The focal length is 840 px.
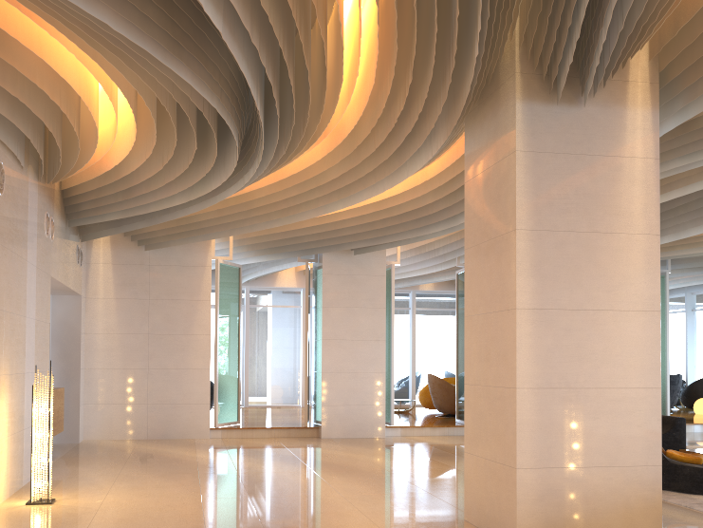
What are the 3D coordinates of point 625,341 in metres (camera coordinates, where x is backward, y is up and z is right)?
(-6.75, -0.62, 2.21)

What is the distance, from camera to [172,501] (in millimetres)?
8503

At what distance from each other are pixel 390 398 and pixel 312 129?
28.2 feet

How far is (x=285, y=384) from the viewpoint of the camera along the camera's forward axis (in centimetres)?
2336

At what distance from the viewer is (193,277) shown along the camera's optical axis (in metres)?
15.9

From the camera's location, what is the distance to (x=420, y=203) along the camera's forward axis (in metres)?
12.6

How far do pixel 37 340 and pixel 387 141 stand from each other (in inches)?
197

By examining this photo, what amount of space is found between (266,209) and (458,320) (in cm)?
643

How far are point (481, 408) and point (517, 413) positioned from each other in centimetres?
79

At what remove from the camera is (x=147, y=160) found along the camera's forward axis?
1078 centimetres

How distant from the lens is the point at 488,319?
7202 mm

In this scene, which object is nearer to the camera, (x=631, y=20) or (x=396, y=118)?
(x=631, y=20)

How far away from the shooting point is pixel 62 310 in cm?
1480

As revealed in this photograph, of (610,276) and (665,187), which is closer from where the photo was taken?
(610,276)

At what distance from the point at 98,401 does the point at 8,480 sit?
21.9 feet

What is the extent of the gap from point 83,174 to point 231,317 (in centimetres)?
539

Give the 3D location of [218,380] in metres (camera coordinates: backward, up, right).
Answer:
(-15.90, -2.21, -2.53)

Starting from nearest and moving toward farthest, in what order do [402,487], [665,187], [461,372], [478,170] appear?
1. [478,170]
2. [402,487]
3. [665,187]
4. [461,372]

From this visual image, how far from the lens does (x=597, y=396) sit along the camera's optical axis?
6.65 metres

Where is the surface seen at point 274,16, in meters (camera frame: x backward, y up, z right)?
(-5.81, 1.65, -0.52)

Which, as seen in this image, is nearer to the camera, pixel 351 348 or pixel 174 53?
pixel 174 53

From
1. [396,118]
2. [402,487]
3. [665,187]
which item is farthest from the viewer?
[665,187]

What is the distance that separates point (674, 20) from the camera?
6517mm
